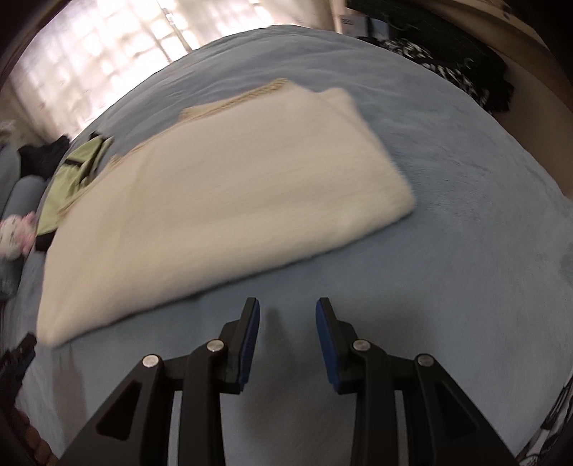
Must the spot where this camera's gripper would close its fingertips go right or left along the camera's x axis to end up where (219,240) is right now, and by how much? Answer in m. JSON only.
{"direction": "left", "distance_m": 0.053}

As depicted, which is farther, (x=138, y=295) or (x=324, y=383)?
(x=138, y=295)

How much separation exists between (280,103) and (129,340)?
322 millimetres

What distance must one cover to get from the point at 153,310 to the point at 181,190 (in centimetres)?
11.5

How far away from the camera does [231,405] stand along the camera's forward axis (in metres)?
0.12

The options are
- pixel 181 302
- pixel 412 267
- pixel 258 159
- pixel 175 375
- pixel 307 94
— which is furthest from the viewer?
pixel 307 94

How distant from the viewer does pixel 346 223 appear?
0.16 m

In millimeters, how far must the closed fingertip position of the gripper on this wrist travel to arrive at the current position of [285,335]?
22

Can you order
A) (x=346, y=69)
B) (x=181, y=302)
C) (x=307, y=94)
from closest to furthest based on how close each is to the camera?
(x=181, y=302) → (x=307, y=94) → (x=346, y=69)

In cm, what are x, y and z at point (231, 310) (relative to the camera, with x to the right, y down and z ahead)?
(-4.1, 4.6, 15.2)

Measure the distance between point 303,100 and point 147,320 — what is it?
30.4cm

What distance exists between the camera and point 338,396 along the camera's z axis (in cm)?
11.1

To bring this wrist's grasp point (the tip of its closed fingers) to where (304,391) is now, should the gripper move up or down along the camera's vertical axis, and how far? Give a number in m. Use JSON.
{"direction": "down", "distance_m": 0.054}

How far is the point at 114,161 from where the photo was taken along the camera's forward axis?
0.31 m

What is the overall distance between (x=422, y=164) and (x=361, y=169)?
0.230ft

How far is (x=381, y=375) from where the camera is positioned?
6.0 centimetres

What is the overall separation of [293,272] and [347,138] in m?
0.14

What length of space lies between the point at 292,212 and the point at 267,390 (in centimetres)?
12.8

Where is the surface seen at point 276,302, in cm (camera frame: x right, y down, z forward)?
(-0.8, 3.8, 14.8)

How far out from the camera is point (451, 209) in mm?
145

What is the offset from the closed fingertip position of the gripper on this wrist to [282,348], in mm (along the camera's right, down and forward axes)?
(-5, 29, 3)

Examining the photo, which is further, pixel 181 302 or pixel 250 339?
pixel 181 302

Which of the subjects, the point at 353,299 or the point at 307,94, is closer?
the point at 353,299

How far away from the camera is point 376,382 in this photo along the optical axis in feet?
0.19

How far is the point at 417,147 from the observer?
18.4 centimetres

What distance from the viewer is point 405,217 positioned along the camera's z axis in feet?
0.50

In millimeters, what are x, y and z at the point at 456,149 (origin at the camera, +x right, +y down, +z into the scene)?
(188, -108, 174)
